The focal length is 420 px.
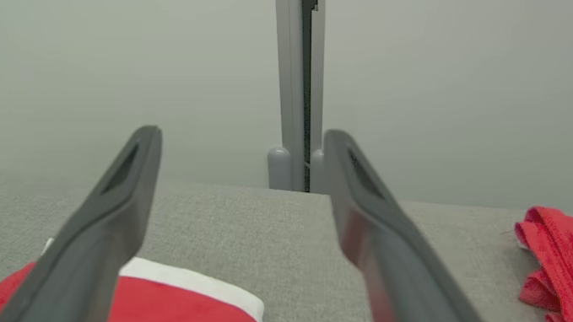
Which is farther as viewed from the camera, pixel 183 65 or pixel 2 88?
pixel 2 88

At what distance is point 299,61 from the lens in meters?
0.589

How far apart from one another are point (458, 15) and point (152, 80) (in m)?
0.449

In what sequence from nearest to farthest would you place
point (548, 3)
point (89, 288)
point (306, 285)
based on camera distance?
point (89, 288), point (306, 285), point (548, 3)

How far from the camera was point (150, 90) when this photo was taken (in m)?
0.648

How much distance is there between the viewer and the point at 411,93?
58.3cm

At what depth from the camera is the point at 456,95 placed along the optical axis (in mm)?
575

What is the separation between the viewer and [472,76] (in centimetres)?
55.6

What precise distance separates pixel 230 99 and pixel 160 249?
35.2 centimetres

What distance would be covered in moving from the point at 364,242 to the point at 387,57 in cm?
51.4

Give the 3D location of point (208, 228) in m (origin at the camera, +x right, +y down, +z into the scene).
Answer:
(-0.066, 0.055, 0.347)

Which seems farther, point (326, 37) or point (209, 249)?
point (326, 37)

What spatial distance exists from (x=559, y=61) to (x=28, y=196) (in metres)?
0.633

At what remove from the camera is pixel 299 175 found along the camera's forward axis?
697 millimetres

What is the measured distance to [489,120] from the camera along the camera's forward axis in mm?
589

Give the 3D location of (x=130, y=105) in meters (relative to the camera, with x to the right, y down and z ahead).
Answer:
(-0.264, -0.094, 0.672)

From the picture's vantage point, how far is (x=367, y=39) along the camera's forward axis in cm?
54.9

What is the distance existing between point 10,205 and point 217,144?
0.349 meters

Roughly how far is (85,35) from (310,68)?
358 mm

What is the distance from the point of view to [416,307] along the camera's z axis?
0.067 m

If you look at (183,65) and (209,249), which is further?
(183,65)

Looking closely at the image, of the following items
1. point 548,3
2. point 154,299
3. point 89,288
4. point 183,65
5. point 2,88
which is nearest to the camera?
point 89,288

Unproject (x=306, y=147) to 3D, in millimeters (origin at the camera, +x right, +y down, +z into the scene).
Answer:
(32, -24, 679)
